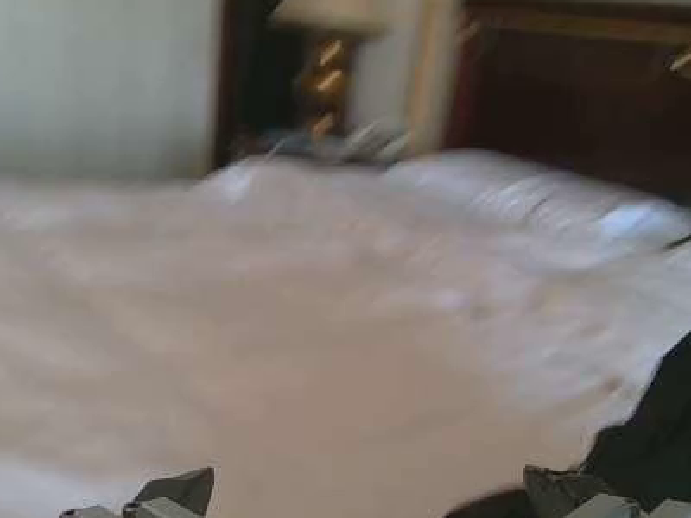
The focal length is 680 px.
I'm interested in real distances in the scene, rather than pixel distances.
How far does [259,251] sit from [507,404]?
61.2 cm

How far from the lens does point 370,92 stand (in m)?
2.870

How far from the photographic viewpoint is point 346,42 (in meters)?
2.717

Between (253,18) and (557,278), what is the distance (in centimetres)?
293.8

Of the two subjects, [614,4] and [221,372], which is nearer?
[221,372]

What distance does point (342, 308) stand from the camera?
105.4 centimetres

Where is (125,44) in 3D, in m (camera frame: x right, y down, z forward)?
(-1.097, -1.065, 3.481)

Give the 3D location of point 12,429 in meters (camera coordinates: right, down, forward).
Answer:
(-0.317, 0.162, 0.629)

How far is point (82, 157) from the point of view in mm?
3507

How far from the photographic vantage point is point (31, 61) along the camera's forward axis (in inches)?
127.23

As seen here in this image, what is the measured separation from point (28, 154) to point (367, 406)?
10.067 feet

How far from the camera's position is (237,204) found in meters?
1.659

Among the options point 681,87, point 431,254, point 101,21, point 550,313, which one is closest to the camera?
point 550,313

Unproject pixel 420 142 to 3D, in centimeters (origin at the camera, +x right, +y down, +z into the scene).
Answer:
(28.9, -44.3, 267.9)

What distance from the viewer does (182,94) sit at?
375.0 cm

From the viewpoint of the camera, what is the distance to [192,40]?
3.698 m

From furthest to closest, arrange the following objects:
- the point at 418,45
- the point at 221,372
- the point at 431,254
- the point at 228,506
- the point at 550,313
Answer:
1. the point at 418,45
2. the point at 431,254
3. the point at 550,313
4. the point at 221,372
5. the point at 228,506

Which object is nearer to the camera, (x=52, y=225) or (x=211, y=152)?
(x=52, y=225)

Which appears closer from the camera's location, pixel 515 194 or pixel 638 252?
pixel 638 252

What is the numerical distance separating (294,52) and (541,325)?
9.801 ft

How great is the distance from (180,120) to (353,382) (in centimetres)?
321.9

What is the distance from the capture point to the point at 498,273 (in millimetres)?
1178

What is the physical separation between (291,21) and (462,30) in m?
0.648
